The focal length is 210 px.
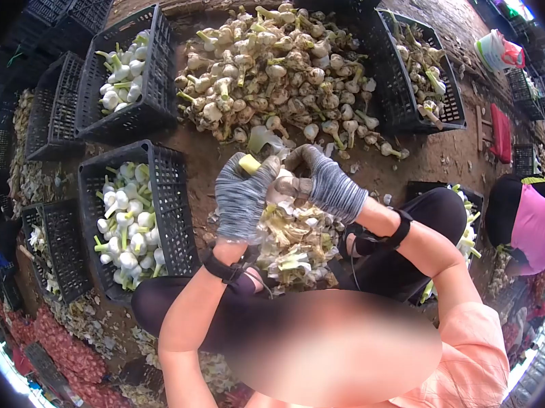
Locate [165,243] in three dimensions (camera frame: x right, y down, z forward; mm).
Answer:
(-269, 97, 469)

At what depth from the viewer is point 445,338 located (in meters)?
0.152

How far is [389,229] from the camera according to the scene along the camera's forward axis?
0.257m

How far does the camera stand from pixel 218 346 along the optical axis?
68.7cm

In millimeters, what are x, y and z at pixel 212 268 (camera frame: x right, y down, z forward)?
(-80, 86, 264)

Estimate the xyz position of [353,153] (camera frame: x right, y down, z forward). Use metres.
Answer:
(0.288, -0.182, 0.691)

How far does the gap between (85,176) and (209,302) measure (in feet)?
1.854

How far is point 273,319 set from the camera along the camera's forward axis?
71.5 centimetres

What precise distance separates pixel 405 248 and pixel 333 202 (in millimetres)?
145

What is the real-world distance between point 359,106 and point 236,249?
69.6 cm

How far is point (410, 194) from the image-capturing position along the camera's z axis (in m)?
0.732

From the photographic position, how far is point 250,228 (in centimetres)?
26.4

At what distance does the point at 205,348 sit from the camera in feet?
2.235

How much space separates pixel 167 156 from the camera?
541mm

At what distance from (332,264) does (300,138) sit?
414 mm

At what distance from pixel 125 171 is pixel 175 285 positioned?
44.3 cm

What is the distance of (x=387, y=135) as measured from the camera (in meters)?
0.685
